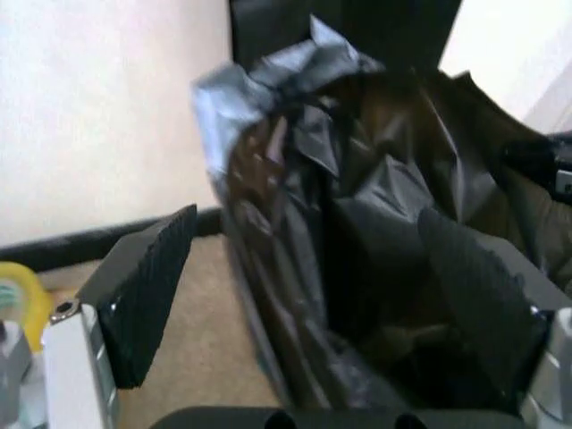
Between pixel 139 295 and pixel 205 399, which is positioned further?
pixel 205 399

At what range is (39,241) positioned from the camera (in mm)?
447

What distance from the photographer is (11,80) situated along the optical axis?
1.066ft

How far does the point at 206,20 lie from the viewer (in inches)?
13.80

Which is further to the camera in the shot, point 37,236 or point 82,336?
point 37,236

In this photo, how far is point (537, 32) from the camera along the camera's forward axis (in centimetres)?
50.9

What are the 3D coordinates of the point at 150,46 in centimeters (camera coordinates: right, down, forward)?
(-16.8, -15.7, 34.8)

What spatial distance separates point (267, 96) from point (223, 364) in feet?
1.02

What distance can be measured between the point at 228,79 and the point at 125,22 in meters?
0.16

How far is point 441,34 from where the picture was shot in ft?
1.25

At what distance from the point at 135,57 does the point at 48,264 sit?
314 millimetres

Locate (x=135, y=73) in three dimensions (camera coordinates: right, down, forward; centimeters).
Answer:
(-19.2, -13.6, 35.9)

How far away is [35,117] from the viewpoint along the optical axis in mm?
352

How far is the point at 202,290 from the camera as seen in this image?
0.49 meters

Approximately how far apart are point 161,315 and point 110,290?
2.5 cm

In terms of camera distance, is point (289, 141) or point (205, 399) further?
point (205, 399)

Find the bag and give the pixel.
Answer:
(357, 197)

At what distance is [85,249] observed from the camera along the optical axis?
0.48 m
